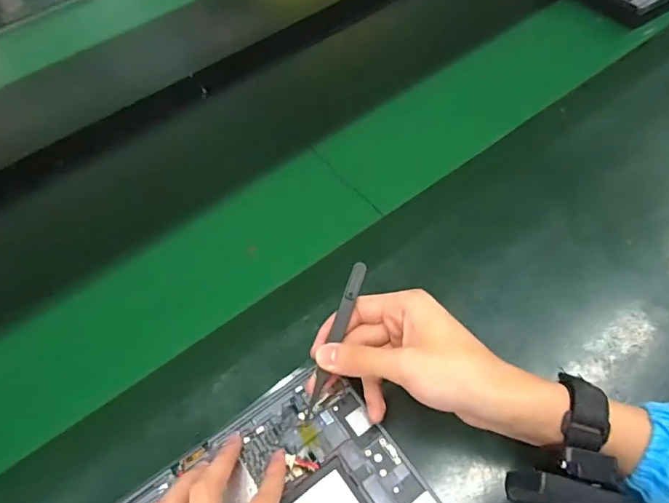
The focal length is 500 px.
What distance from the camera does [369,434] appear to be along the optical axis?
340 mm

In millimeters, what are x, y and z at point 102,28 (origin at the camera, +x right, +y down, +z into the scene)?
(-521, -505, 1217)

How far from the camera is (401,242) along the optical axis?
45.4cm

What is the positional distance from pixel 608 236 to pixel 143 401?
0.411 meters

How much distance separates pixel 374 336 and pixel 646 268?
0.249 meters

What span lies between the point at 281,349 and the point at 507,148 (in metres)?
0.302

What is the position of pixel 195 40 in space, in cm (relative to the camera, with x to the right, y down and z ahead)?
(-34.4, -53.1, 133.2)

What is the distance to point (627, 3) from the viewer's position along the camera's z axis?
57.8 centimetres

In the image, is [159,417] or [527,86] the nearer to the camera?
[159,417]

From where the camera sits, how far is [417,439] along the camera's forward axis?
0.375 metres

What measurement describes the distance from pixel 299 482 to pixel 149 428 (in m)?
0.134

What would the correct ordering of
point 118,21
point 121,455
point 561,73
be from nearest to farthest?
point 121,455, point 561,73, point 118,21

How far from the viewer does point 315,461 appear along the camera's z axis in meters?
0.334

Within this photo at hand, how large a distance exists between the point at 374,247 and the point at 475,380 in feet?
0.614

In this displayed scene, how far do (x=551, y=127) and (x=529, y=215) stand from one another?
116mm

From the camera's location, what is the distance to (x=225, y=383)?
15.88 inches

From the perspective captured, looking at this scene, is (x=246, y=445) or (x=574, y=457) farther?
(x=246, y=445)

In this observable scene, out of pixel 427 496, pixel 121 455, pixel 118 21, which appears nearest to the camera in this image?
pixel 427 496

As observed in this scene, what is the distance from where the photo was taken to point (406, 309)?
322 millimetres

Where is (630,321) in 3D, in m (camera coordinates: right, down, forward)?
(0.244, 0.058, 0.383)

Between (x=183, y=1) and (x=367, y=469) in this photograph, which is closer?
(x=367, y=469)

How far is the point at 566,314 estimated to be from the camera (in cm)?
39.4

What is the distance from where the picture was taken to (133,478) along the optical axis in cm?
37.8
